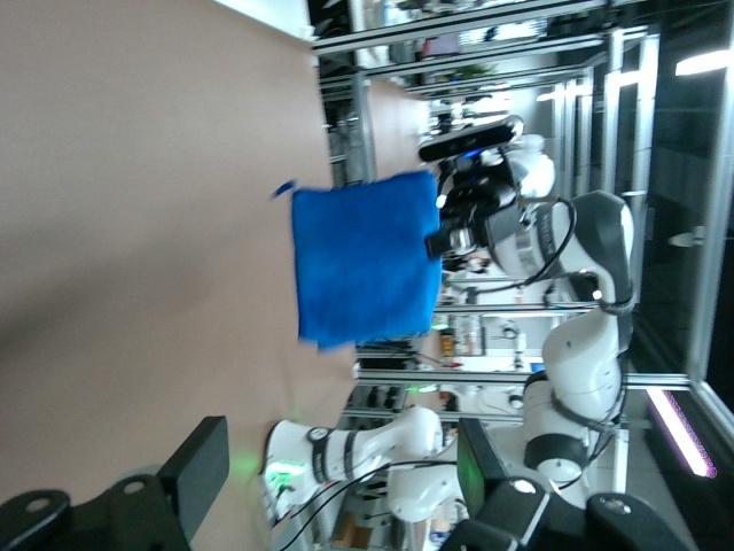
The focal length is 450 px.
Prompt: I need the offset from my fingertips to the cloth near (368, 280) along my own left/right, up/down and forward/back axes.
Options: 1cm to the right, then 4cm down, then 29cm forward | 1cm to the right, then 4cm up, then 29cm forward
Response: 1cm to the right, then 4cm up, then 29cm forward

